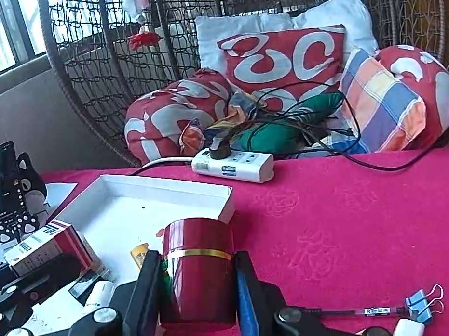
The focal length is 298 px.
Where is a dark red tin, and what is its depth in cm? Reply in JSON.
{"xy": [197, 271], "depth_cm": 10.1}
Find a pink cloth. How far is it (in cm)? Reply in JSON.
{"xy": [417, 232], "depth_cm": 27.3}
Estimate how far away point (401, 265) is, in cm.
24.9
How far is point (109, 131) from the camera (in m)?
0.643
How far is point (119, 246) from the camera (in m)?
0.401
